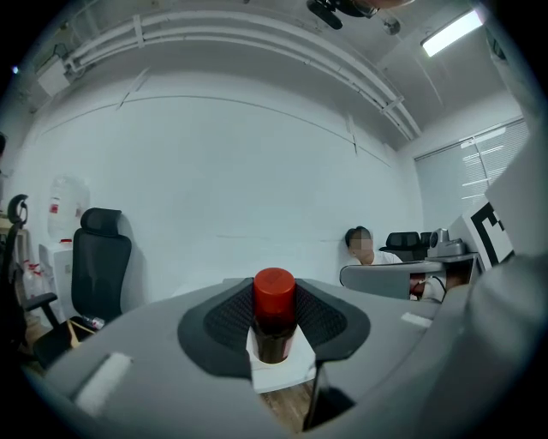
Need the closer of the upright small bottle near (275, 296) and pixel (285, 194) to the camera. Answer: The upright small bottle near (275, 296).
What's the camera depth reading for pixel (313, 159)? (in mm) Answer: About 1022 mm.
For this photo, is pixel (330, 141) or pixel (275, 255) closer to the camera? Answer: Pixel (275, 255).
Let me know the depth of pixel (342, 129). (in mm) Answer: About 1235 mm.
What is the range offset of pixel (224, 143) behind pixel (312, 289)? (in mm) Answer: About 713 mm.
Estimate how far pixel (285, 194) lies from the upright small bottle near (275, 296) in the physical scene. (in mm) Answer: About 854 mm.
